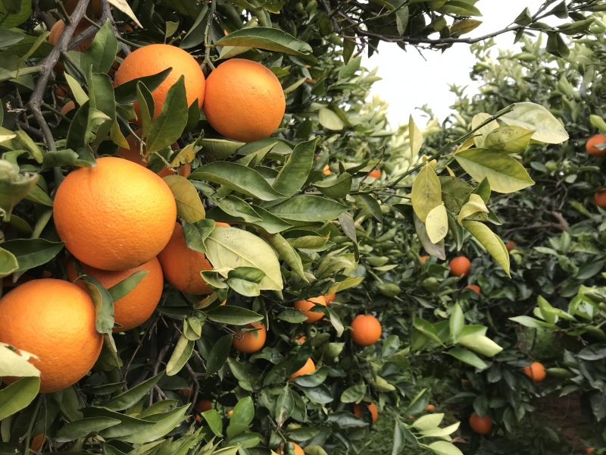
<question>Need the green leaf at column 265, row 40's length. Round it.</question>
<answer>Around 3 inches, longest side.</answer>
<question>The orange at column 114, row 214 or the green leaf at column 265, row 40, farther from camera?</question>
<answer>Looks like the green leaf.</answer>
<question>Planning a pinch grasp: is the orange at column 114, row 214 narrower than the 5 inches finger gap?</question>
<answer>Yes</answer>
